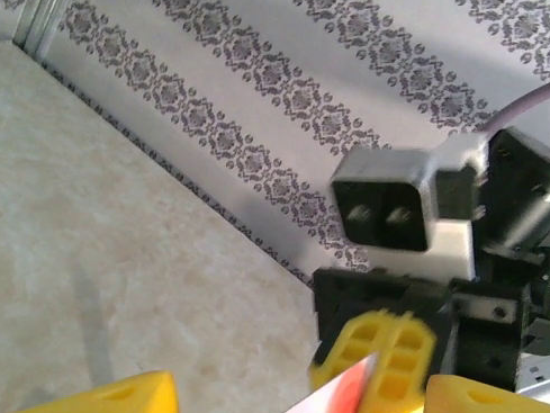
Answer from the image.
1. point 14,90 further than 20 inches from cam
yes
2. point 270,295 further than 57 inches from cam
no
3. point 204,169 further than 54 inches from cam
no
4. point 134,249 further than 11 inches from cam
yes
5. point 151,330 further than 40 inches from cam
no
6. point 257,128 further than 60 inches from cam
no
